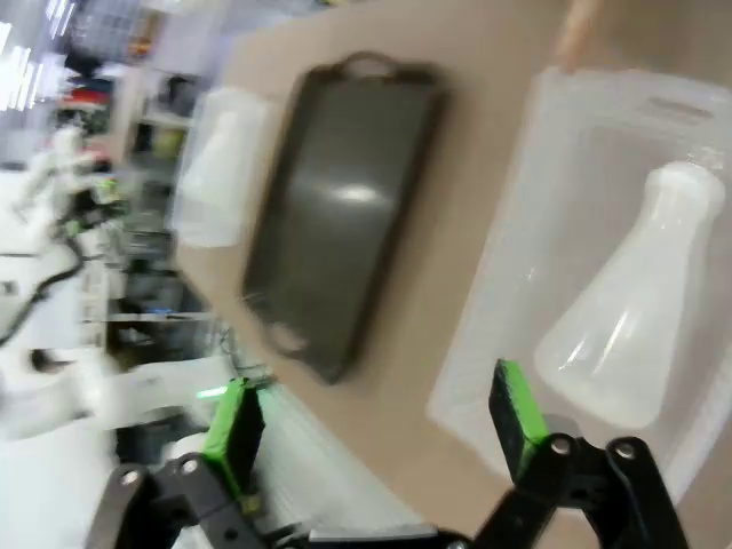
Taking depth into account, the surface at (125, 122) and the surface at (434, 183) are 2.354 meters apart.
Along the camera's viewing axis, the surface at (124, 386) is 0.781 meters out.
Of the surface at (125, 122) and the surface at (434, 183), the one farther from the camera is the surface at (125, 122).
The camera's distance to the surface at (707, 129) comes out to 0.222 meters.
In this image, the surface at (120, 124) is behind the surface at (524, 442) by roughly 2.041 meters.
The depth of the surface at (127, 233) is 2.189 meters.
A string stretched from the surface at (524, 442) to the surface at (120, 124) would measure 2.786 meters.
